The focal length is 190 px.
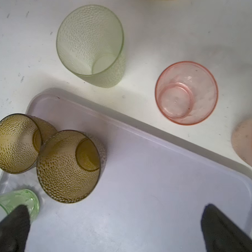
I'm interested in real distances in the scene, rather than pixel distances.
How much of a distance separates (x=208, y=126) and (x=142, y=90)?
117 millimetres

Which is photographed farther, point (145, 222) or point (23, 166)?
point (145, 222)

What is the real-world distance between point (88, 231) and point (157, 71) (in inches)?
10.50

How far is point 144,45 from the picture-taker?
1.015ft

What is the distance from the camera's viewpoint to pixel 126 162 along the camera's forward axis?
30.6 cm

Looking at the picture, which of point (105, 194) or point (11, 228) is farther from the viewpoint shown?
point (105, 194)

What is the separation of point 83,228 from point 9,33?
355 millimetres

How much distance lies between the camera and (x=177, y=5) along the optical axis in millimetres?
306

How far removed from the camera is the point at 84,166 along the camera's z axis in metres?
0.307

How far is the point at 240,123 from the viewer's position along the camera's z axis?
295 mm

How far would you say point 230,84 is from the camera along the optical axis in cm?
29.7

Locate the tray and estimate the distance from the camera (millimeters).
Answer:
(167, 174), 300 millimeters

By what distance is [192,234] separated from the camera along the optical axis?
296 millimetres

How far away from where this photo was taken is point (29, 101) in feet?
1.065

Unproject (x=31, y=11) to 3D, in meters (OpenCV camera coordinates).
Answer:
(-0.180, -0.203, 0.328)

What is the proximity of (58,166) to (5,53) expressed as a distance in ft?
0.771

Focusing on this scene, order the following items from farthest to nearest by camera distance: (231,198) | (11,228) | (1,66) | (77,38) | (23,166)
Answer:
(1,66), (231,198), (23,166), (77,38), (11,228)

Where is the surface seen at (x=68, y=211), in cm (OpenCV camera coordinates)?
(-9.5, 12.9, 31.2)
